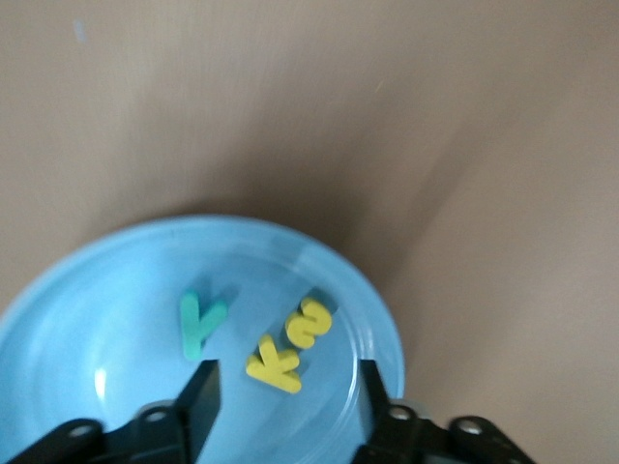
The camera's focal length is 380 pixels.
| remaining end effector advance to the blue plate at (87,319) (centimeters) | 1 |
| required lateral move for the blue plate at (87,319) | left |
